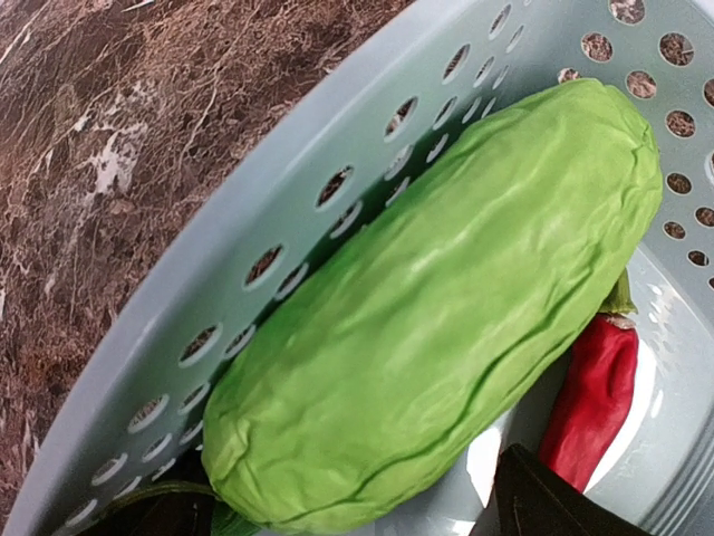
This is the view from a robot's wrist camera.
the spot at pixel (150, 40) distance from viewpoint: 139 millimeters.
the spot at pixel (573, 388) compared to the spot at pixel (242, 131), nearer: The spot at pixel (573, 388).
foreground pick, the spot at pixel (185, 400) vs the spot at pixel (112, 153): The spot at pixel (185, 400).
the spot at pixel (143, 99) camera depth: 135 millimeters.
